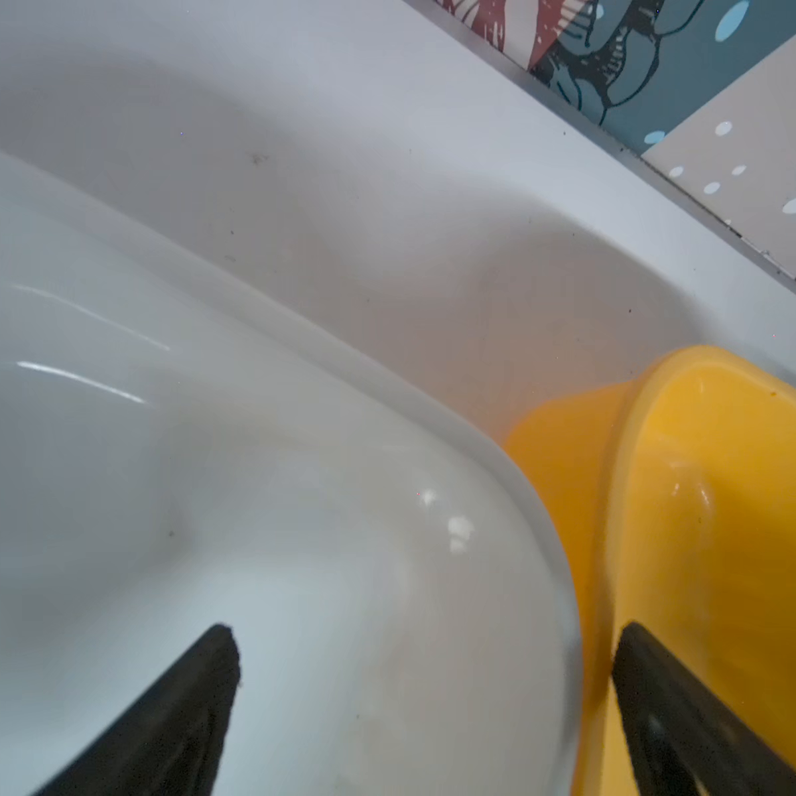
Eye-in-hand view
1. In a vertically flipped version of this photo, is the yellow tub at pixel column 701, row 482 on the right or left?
right
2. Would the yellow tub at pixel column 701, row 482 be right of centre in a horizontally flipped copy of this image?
no
